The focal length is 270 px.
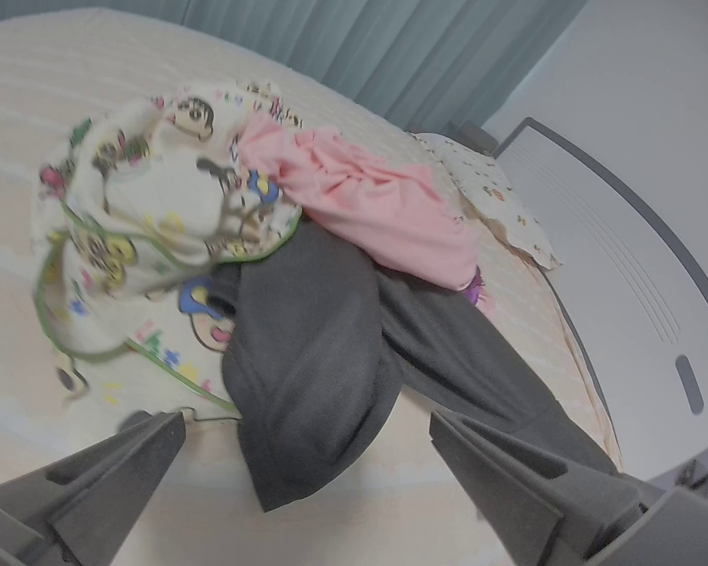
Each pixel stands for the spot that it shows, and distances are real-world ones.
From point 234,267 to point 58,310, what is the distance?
3.52 inches

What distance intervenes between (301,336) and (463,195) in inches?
30.70

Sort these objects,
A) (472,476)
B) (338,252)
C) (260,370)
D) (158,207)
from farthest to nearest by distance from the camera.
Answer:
(338,252)
(260,370)
(158,207)
(472,476)

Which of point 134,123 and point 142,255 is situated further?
point 134,123

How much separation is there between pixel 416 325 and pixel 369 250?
6.4cm

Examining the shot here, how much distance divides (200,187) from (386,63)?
60.94 inches

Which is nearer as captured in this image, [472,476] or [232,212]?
[472,476]

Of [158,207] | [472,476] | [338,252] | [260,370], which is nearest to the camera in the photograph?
[472,476]

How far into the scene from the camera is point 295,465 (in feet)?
0.365

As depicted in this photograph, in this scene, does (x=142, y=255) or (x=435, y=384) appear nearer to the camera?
(x=142, y=255)

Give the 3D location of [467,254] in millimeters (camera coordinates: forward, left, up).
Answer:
(213, -92, 23)

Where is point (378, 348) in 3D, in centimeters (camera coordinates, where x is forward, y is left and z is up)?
(15.6, -1.5, -3.8)

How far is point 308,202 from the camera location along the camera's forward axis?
0.618ft

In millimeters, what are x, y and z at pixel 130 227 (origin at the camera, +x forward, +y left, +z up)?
(83, 88, 23)

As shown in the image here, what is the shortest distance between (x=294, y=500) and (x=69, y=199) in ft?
0.648

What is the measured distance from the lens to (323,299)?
0.143 m

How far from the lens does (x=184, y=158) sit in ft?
0.366

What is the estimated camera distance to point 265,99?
0.213m

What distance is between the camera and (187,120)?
163 mm

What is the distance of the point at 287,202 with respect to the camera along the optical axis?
0.585 ft

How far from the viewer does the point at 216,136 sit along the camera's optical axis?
0.184 m

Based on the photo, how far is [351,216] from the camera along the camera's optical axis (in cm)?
19.0

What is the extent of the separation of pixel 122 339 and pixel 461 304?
22.6 centimetres
